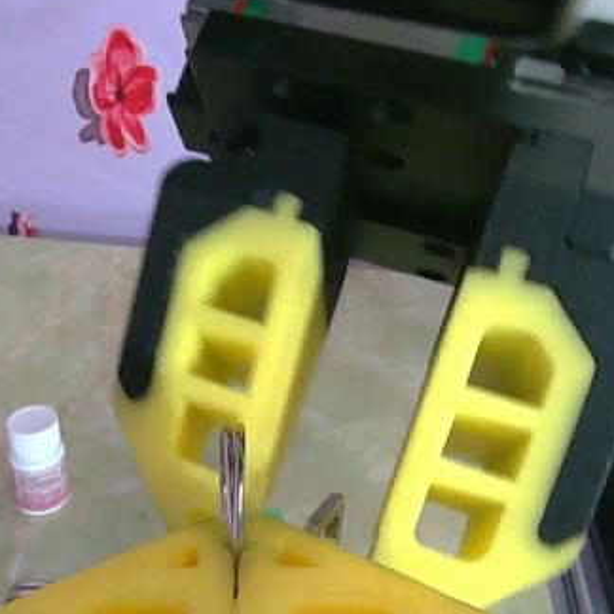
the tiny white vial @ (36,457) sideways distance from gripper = Left: 4 in.
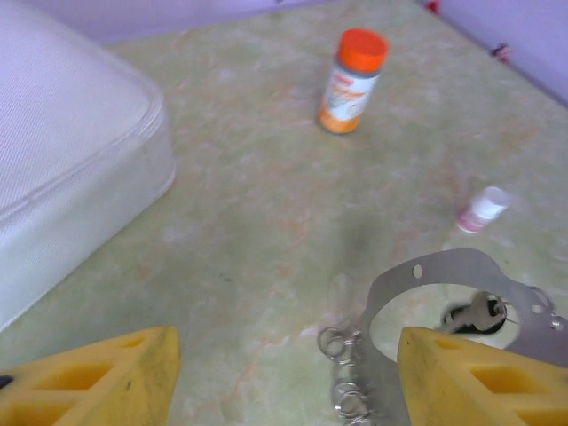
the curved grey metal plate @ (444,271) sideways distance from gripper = Right: 3 in.
